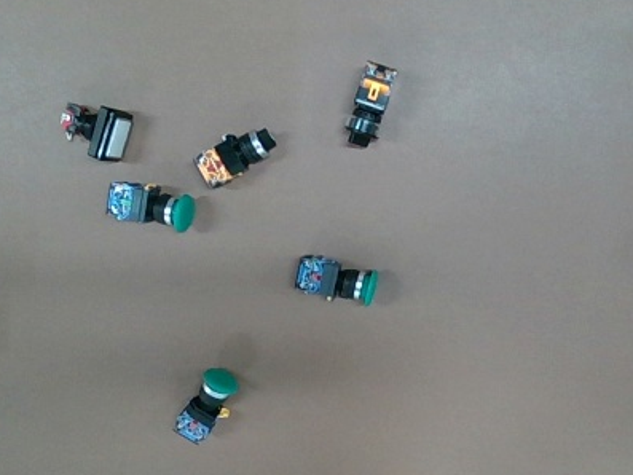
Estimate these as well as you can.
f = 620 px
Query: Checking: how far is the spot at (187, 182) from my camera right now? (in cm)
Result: about 64.7 cm
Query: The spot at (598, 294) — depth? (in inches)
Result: about 23.7 in
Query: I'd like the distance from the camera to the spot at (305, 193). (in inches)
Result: about 24.9 in
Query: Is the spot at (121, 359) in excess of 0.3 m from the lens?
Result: yes
